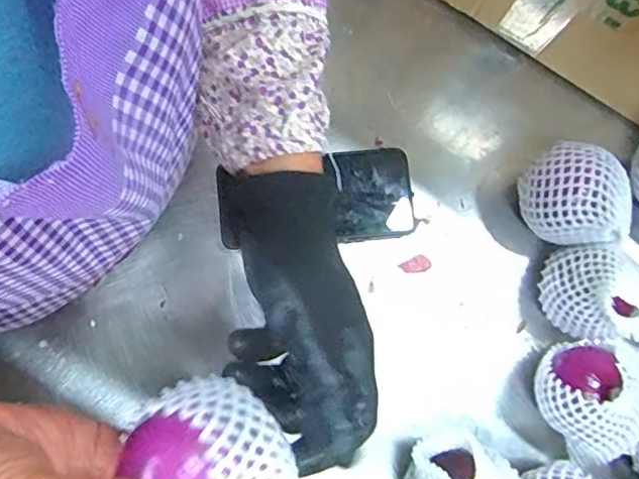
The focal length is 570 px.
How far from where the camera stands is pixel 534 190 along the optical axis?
46.4cm

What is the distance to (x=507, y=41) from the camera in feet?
1.781

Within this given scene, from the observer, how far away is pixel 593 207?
442mm

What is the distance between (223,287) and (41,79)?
0.304m

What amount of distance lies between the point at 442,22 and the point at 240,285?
318 millimetres

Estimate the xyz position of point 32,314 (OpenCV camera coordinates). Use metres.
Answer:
(-0.212, 0.055, 0.409)

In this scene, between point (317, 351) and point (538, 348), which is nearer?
point (317, 351)

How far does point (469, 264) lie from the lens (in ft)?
1.657

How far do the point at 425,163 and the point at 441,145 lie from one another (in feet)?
0.083

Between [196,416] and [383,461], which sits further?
[383,461]

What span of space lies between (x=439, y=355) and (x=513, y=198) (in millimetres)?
157

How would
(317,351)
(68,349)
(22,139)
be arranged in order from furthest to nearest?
(68,349) > (317,351) > (22,139)

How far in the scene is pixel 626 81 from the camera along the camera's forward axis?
48.3 cm

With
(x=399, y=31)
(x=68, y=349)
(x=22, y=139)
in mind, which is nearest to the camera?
(x=22, y=139)

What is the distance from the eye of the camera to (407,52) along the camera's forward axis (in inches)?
21.10

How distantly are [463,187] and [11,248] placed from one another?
389 millimetres

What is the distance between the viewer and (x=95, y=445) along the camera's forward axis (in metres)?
0.305

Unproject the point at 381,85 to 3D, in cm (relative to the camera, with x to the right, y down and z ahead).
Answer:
(5.6, -14.3, 52.4)

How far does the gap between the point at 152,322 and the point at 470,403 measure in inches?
10.83

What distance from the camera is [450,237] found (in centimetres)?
50.9

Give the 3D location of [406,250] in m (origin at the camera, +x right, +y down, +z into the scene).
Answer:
(0.076, 0.010, 0.502)

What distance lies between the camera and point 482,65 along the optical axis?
0.551 m

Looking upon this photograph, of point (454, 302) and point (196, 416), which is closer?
point (196, 416)
